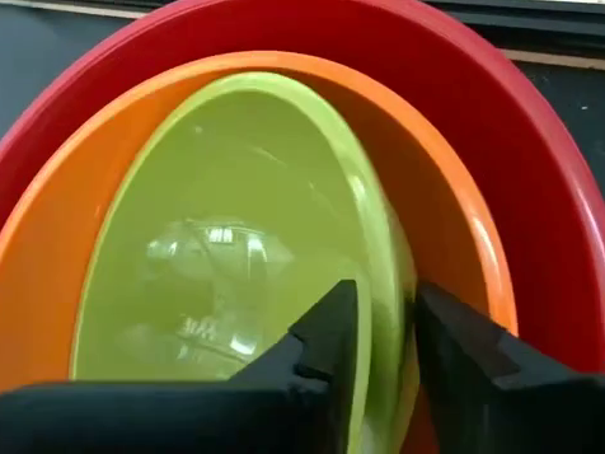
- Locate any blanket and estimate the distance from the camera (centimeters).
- I can't spot any blanket.
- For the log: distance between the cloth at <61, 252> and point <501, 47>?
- No cloth in view, so I can't say.
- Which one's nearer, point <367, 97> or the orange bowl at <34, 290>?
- Point <367, 97>.
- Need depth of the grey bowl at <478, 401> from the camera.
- This image doesn't seem to have a grey bowl in it.
